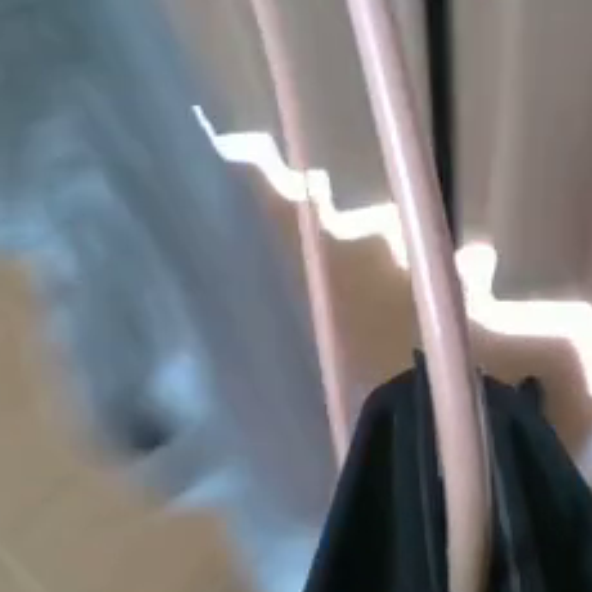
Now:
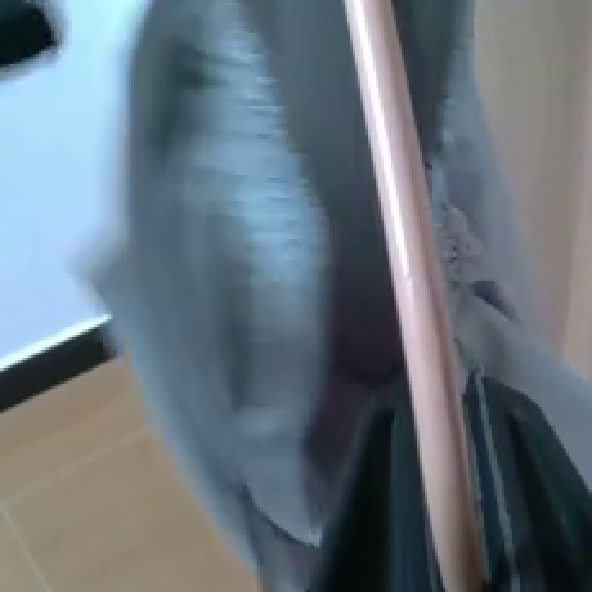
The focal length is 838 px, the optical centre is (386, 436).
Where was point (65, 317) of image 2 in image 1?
out of view
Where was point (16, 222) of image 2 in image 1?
out of view
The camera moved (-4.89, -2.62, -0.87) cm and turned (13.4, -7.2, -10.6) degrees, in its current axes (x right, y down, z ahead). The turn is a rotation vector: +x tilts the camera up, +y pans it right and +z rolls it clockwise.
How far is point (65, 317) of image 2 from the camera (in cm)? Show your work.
Same point in image 1: out of view, so can't triangulate
Estimated depth ≈ 181.8 cm
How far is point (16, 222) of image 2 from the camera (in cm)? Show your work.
Same point in image 1: out of view, so can't triangulate
Estimated depth ≈ 165.2 cm
